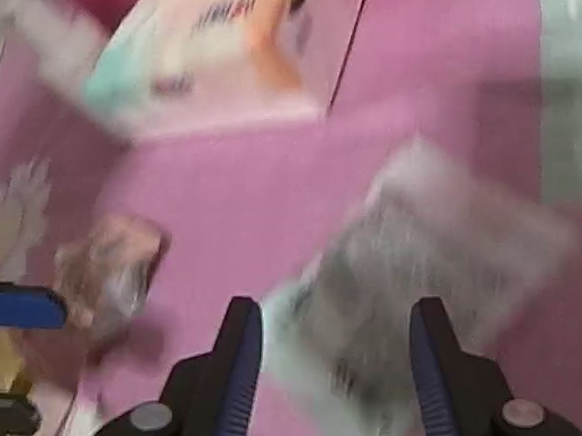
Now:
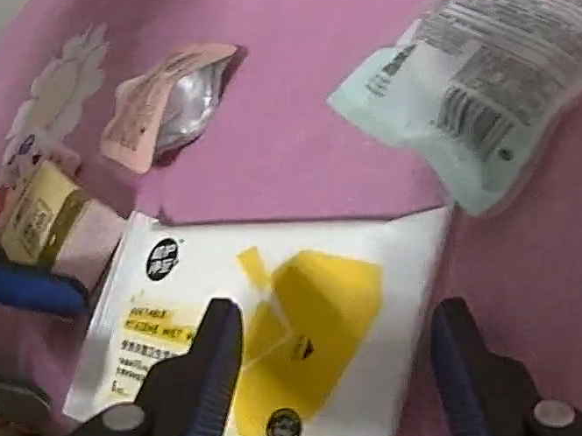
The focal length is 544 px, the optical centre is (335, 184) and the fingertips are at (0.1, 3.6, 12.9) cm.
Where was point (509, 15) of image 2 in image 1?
[405, 272]
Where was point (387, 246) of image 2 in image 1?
out of view
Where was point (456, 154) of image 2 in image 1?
[345, 415]
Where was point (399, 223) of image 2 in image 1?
out of view
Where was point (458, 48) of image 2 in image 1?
[352, 308]
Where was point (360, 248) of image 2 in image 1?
out of view
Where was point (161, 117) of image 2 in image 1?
[94, 305]
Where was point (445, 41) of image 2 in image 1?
[341, 296]
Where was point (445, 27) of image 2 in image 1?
[343, 275]
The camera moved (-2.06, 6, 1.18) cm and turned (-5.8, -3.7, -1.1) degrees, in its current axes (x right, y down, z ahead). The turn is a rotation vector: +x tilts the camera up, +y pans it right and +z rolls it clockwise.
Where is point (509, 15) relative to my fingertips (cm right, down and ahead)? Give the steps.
In image 1: (405, 272)
Lens distortion: significant, but it mostly cancels in the depth
Without the rotation = (405, 272) rotated by (5.8, 3.7, 1.1) degrees = (439, 218)
Shift in y = 218 - 15 = 203 px
Pixels from centre = 218 - 184 = 34 px
Depth = (focal length * move down - pixels from centre * move ahead) / shift = (544 * 6 - 34 * 1.18) / 203 = (3264 - 40.12) / 203 = 3223.88 / 203 = 15.9 cm
Right of the camera: about 5.5 cm
Down from the camera: about -5.3 cm
From the fingertips = (right, down, depth) - fingertips = (5.5, -5.3, 15.9) - (0.1, 3.6, 12.9) = (5.4, -8.9, 3.0) cm
Would closing now pinch that exact spot? no
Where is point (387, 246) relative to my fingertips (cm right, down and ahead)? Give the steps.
In image 1: out of view, so can't triangulate
Estimated depth: about 13.8 cm
Right of the camera = (x - centre x) * depth / focal length = (387 - 335) * 13.8 / 544 = 1.3 cm
Down from the camera = (y - centre y) * depth / focal length = (246 - 184) * 13.8 / 544 = 1.6 cm
From the fingertips = (right, down, depth) - fingertips = (1.3, 1.6, 13.8) - (0.1, 3.6, 12.9) = (1.2, -2.0, 0.9) cm
Would closing now pinch that exact spot? maybe
